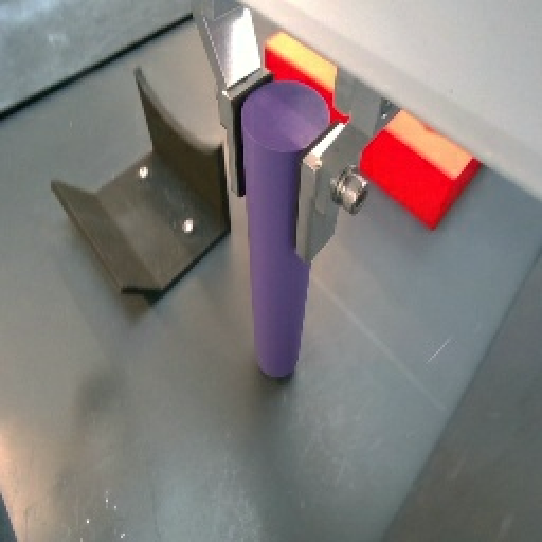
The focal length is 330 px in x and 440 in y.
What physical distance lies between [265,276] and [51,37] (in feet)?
1.376

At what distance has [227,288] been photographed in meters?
0.280

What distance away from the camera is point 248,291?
27.9cm

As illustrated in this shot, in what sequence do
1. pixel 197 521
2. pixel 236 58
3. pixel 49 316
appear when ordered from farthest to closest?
pixel 49 316 → pixel 197 521 → pixel 236 58

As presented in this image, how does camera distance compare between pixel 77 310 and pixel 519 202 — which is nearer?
pixel 77 310

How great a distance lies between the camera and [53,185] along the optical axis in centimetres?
28.4

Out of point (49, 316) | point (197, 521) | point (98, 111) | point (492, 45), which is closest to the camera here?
point (492, 45)

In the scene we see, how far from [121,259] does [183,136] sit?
0.301 feet

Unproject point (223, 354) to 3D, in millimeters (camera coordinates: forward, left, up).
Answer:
(253, 32, -48)

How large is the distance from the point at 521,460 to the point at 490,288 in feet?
0.426

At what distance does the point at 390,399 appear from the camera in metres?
0.237

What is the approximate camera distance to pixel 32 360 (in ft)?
0.829

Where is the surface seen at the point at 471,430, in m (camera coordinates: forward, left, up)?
(0.208, -0.131, -0.076)

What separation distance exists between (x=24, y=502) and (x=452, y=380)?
0.299 meters

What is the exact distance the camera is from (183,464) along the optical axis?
219mm

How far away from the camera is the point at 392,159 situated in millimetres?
306

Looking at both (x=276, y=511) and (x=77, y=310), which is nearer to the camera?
(x=276, y=511)

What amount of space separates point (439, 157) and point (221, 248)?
19.7 centimetres

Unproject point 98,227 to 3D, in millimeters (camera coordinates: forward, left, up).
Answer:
(278, 141, 27)

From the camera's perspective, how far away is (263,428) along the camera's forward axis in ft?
0.751

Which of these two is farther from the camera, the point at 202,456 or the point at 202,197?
the point at 202,197

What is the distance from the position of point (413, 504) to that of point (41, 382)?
26.5 centimetres

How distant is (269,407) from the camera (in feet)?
0.772
